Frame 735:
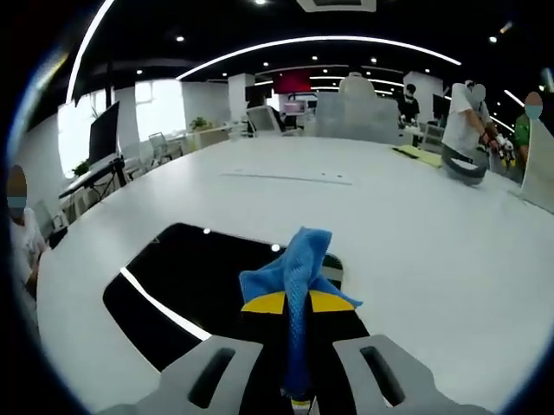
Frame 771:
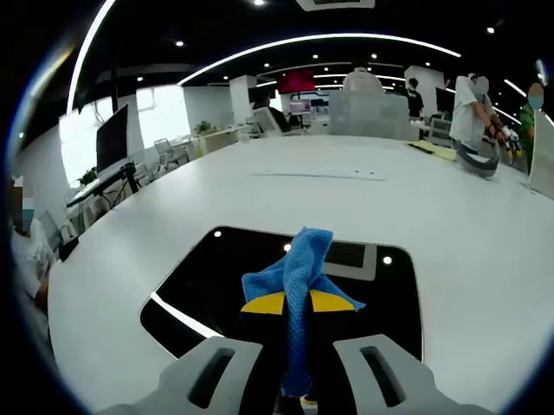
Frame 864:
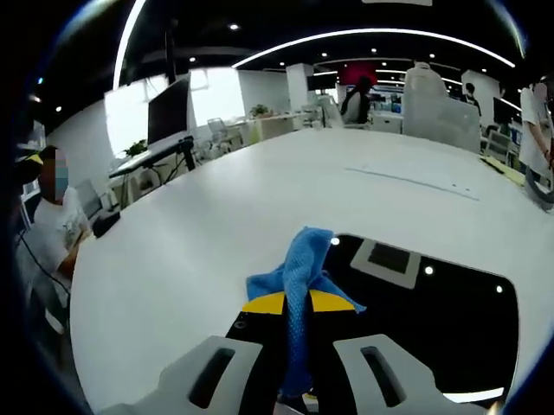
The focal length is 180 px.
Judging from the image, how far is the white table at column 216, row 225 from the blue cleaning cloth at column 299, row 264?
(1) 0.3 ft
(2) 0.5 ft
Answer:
2
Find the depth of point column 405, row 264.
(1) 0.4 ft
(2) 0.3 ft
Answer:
1
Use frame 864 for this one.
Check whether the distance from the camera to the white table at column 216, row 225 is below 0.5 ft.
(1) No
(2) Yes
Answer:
1
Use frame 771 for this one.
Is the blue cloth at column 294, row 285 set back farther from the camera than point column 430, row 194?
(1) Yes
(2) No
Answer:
2
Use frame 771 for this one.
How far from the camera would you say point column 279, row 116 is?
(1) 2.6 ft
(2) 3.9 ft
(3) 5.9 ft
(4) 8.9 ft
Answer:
3
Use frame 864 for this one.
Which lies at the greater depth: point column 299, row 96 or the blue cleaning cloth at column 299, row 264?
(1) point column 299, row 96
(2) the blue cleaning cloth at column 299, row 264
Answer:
1
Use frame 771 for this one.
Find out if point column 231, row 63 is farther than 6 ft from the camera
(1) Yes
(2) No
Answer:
1
